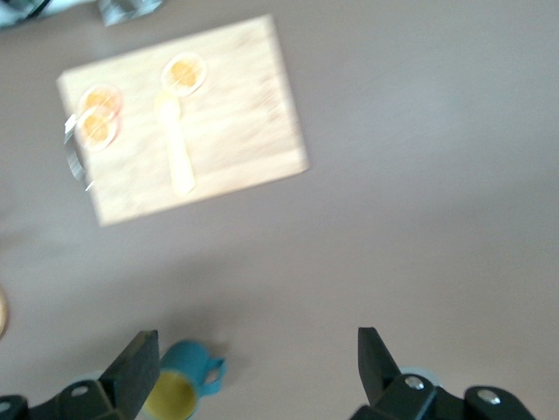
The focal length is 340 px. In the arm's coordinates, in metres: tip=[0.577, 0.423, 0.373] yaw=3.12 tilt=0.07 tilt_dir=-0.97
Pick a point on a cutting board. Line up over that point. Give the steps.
Cutting board: pixel (241, 133)
Spot straight below the gripper: (282, 235)
Error right in the picture ≈ -0.060 m
Error up in the picture ≈ 0.157 m
Picture right, in the arm's axes = (cos(yaw), sin(yaw)) = (cos(3.12), sin(3.12)) = (-1.000, 0.022)
Picture up, in the arm's axes = (-sin(yaw), cos(yaw)) = (-0.022, -1.000)
Move = error right * picture right + error up * picture up = -0.060 * (-1.000, 0.022) + 0.157 * (-0.022, -1.000) = (0.057, -0.158) m
Goal = tip + move = (0.577, 0.423) + (0.057, -0.158) = (0.634, 0.265) m
Distance to move = sqrt(0.057^2 + (-0.158)^2) = 0.168 m
Lined up already (within 0.02 m)? 0.168 >= 0.02, so no
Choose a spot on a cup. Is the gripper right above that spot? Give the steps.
Cup: pixel (187, 380)
Spot straight below the gripper: (282, 235)
Error right in the picture ≈ -0.129 m
Error up in the picture ≈ -0.186 m
Picture right, in the arm's axes = (cos(yaw), sin(yaw)) = (cos(3.12), sin(3.12)) = (-1.000, 0.022)
Picture up, in the arm's axes = (-sin(yaw), cos(yaw)) = (-0.022, -1.000)
Move = error right * picture right + error up * picture up = -0.129 * (-1.000, 0.022) + (-0.186) * (-0.022, -1.000) = (0.133, 0.183) m
Goal = tip + move = (0.577, 0.423) + (0.133, 0.183) = (0.710, 0.606) m
Distance to move = sqrt(0.133^2 + 0.183^2) = 0.226 m
Lined up (within 0.02 m)? 0.226 >= 0.02, so no
